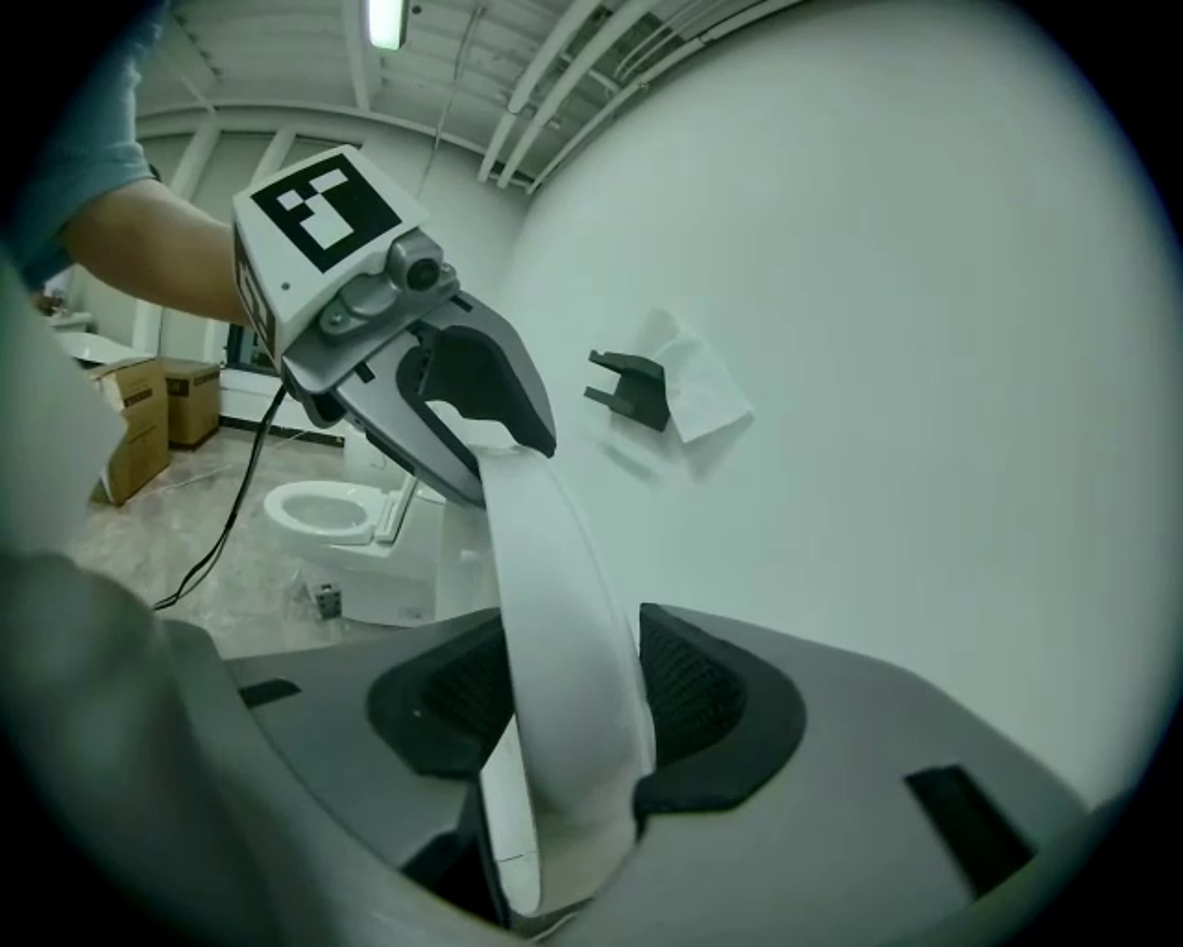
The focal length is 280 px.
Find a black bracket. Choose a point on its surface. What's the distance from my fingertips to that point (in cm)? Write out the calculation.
Where the fingertips would meet: at (569, 602), depth ≈ 10.7 cm
Black bracket: at (631, 387), depth ≈ 51.7 cm
Ahead = object depth - fingertip depth = 51.7 - 10.7 = 41.0 cm
Right of the fingertips ≈ 9.1 cm
Down from the fingertips ≈ -21.0 cm
Total distance = sqrt(ahead^2 + right^2 + down^2) = sqrt(41.0^2 + 9.1^2 + (-21.0)^2) = 47.0 cm
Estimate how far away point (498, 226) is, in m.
1.812
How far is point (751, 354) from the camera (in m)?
0.339
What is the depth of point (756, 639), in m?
0.062
